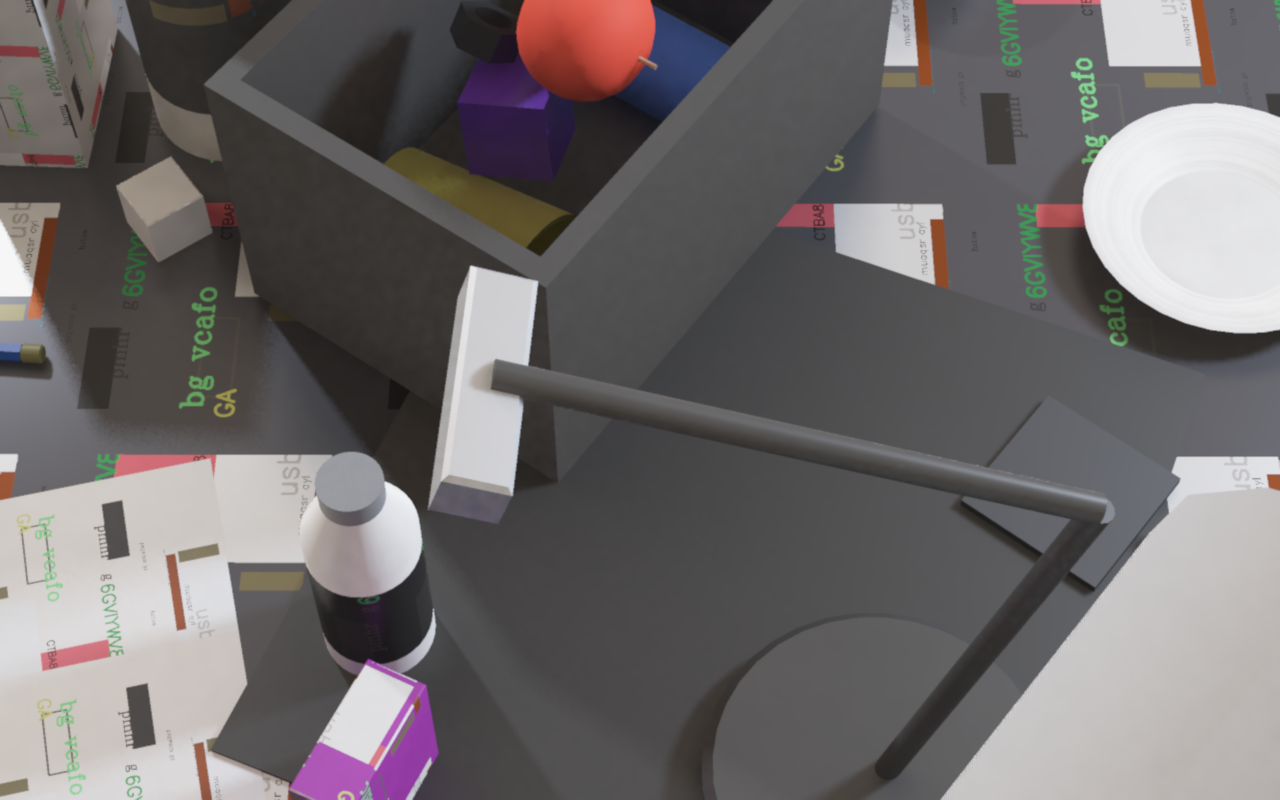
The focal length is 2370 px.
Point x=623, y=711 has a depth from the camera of 44.1 inches.
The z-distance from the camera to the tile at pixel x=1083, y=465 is 46.7 inches.
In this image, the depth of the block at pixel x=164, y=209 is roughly 48.9 inches.
